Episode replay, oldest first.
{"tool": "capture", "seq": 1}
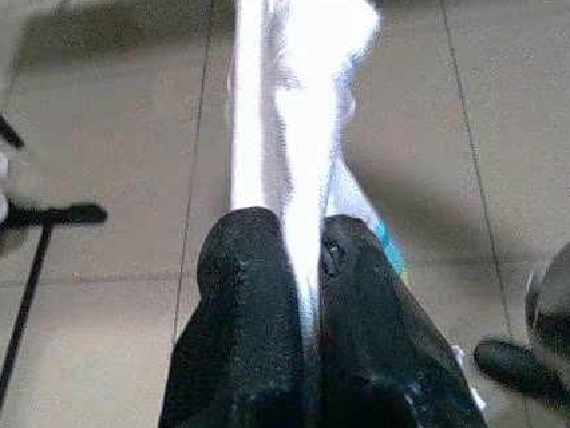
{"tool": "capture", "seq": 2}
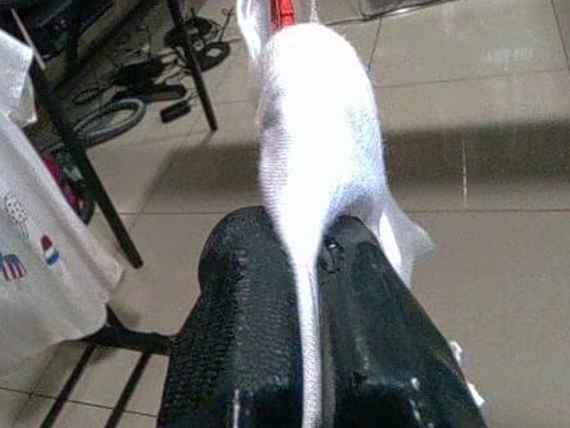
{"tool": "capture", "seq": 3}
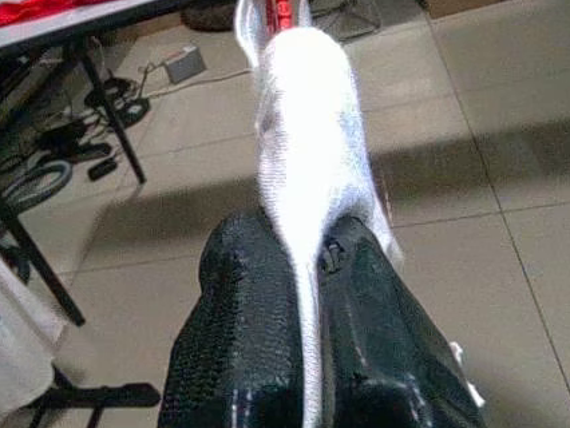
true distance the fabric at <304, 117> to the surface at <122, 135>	1554 millimetres
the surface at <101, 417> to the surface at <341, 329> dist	1131 millimetres
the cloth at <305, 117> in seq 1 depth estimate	94 millimetres
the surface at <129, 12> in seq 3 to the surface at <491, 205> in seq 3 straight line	902 millimetres
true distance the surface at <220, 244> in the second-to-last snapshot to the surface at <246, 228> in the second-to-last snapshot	4 millimetres
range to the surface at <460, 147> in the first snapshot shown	1040 millimetres
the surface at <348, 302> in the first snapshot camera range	69 millimetres
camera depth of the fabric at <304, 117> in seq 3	89 millimetres
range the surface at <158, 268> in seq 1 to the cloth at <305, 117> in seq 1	939 millimetres
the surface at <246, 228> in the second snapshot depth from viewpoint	74 millimetres
